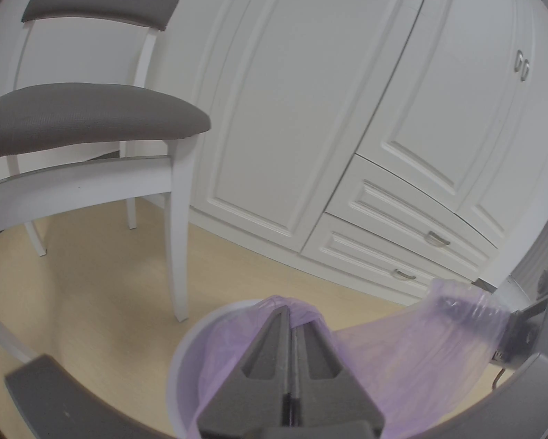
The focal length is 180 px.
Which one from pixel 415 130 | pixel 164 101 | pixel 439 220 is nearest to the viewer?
pixel 164 101

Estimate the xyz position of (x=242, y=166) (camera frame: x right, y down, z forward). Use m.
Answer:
(-0.091, -0.151, 0.497)

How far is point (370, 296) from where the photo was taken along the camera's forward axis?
0.64 meters

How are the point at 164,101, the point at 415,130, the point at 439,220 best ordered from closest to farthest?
the point at 164,101, the point at 415,130, the point at 439,220

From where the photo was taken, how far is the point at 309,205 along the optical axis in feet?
1.67

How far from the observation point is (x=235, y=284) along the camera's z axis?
0.52 meters

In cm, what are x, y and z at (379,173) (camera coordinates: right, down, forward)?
(27.4, -12.0, 41.4)

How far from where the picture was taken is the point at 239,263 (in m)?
0.59

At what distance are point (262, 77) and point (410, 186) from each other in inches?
18.99

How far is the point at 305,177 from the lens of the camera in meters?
0.47

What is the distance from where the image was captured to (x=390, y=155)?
1.272 ft

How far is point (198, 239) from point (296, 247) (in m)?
0.34

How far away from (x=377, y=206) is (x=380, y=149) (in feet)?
0.52

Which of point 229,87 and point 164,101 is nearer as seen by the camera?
point 164,101

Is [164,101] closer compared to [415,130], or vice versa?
[164,101]

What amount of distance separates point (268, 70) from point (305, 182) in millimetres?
307

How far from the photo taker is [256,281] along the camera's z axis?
1.802 feet

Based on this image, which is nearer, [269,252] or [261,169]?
[261,169]

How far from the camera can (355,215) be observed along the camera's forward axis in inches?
19.09

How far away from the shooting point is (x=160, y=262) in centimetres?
47.9

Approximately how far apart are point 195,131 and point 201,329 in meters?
0.21

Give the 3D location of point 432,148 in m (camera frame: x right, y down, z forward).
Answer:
(0.416, -0.190, 0.345)

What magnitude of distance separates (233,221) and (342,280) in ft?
1.50
